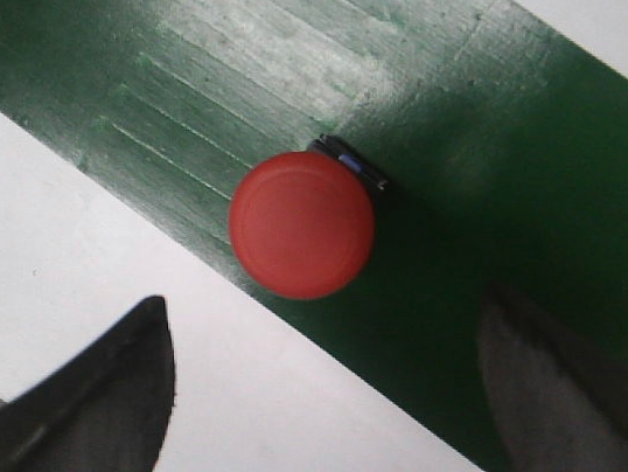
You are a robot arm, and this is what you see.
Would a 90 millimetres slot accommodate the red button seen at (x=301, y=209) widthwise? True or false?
True.
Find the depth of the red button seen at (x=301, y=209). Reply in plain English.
The red button seen at (x=301, y=209) has a depth from the camera of 146 millimetres.
